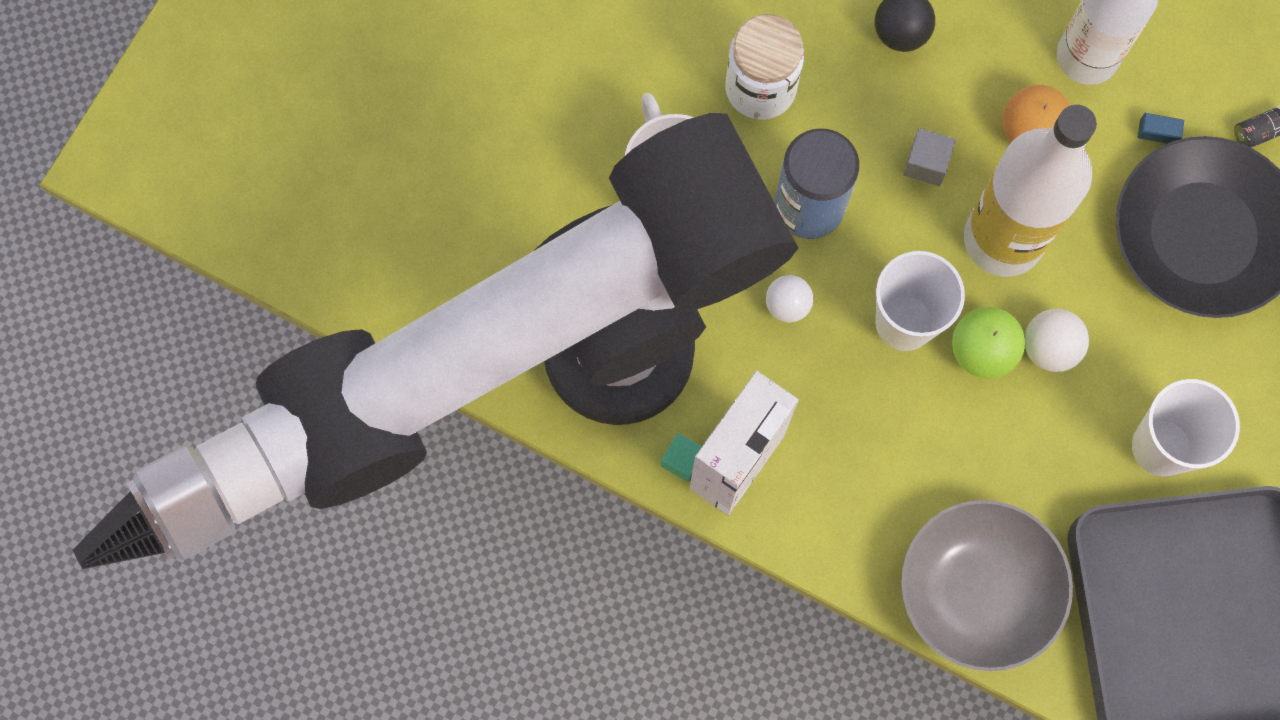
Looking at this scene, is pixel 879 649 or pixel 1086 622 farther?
pixel 879 649

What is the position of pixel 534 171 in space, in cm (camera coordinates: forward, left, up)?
(181.6, 9.8, 17.6)

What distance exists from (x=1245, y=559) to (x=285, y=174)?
93.9 centimetres

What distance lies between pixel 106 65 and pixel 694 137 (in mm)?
1608

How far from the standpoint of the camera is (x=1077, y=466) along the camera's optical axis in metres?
1.753

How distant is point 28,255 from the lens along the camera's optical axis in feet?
8.984

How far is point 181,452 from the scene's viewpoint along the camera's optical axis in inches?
61.62

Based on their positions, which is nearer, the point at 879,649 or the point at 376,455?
the point at 376,455

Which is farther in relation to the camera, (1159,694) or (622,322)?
(1159,694)

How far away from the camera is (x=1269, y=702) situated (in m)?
1.702

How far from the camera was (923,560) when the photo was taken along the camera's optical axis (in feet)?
5.631

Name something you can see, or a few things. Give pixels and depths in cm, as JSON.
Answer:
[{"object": "bowl", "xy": [987, 585], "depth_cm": 172.4}, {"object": "can", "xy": [816, 182], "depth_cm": 168.7}]

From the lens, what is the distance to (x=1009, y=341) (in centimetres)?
172.2

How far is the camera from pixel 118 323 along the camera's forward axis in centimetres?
271.6

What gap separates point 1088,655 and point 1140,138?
19.16 inches

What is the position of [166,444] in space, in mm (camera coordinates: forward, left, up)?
(2676, 650, -116)

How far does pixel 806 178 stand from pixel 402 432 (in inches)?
16.30

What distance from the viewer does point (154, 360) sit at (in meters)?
2.704
